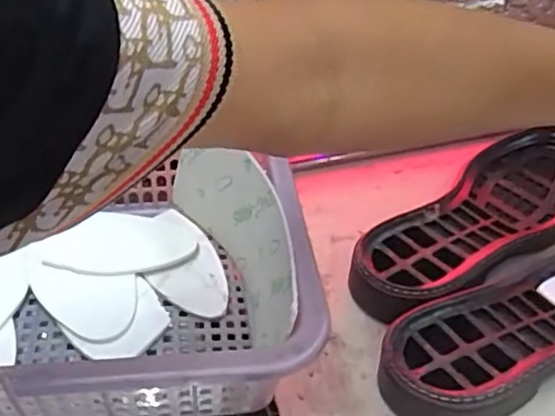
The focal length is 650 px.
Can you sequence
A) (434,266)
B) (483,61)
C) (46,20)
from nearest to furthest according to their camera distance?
(46,20), (483,61), (434,266)

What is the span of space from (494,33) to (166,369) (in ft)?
0.733

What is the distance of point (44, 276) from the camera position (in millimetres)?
439

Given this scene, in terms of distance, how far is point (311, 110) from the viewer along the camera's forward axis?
0.277 metres

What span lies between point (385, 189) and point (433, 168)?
2.28 inches

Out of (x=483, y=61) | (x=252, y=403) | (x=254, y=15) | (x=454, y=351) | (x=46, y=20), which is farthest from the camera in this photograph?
(x=454, y=351)

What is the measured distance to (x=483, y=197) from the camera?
1.845 ft

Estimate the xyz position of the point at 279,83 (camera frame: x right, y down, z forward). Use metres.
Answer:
(0.000, -0.050, 0.262)

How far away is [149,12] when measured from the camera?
20.6cm

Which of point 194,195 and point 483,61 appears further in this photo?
point 194,195

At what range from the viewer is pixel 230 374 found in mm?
309

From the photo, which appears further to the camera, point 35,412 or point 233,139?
point 35,412

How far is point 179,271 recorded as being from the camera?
0.453m

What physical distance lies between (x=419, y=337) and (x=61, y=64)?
1.017 ft

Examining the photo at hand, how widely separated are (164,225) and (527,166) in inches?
12.73

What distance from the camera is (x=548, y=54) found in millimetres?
334

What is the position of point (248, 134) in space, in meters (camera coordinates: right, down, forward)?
(-0.013, -0.030, 0.272)

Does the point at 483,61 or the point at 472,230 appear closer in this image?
the point at 483,61

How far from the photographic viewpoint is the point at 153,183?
50.6 cm

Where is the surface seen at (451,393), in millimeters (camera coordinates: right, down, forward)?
(99, 108, 391)

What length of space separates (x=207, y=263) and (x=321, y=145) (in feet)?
0.633

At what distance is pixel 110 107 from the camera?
203mm
